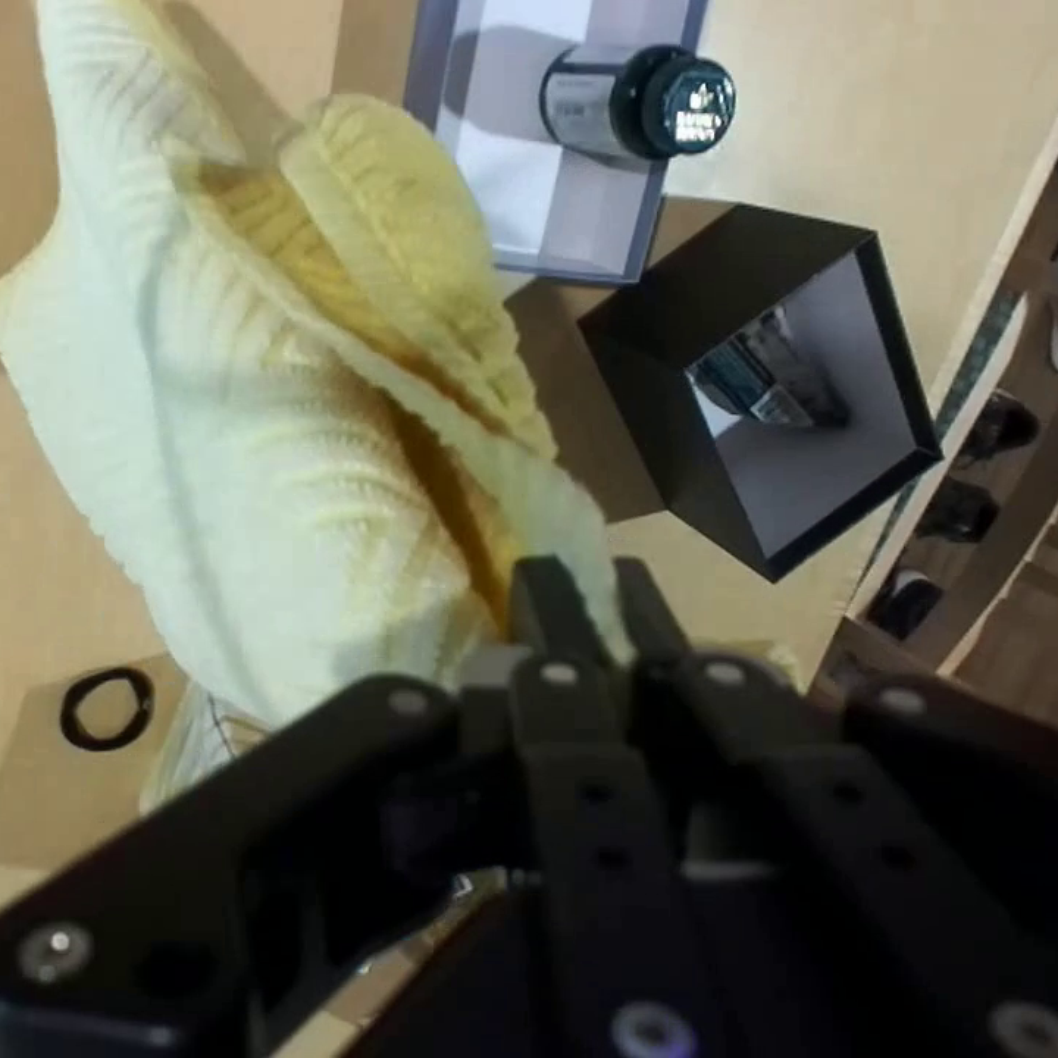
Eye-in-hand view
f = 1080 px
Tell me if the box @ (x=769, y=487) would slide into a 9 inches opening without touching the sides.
Yes.
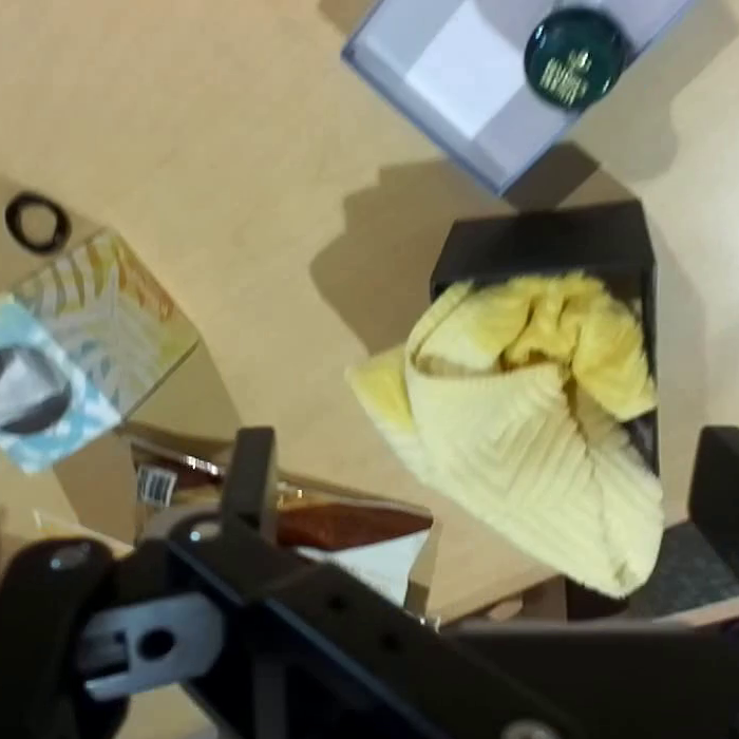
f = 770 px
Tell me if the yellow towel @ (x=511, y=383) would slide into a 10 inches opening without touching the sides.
Yes.
